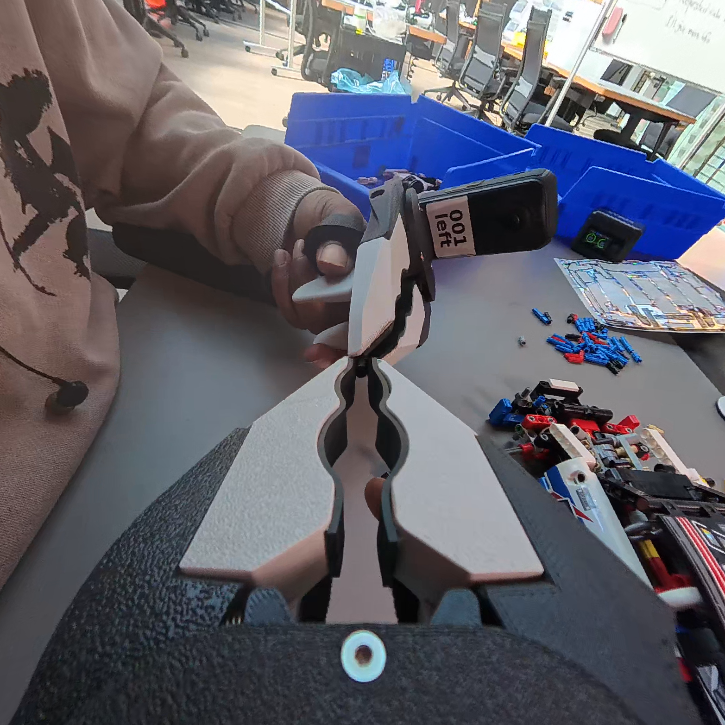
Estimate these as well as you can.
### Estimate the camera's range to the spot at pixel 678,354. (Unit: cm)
approximately 42.7 cm

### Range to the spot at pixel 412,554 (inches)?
approximately 2.6 in

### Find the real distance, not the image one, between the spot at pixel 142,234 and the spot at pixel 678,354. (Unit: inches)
approximately 22.5 in

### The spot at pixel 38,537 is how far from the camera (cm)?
approximately 16.8 cm

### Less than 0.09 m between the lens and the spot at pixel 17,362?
no

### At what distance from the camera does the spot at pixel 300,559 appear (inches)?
approximately 2.5 in

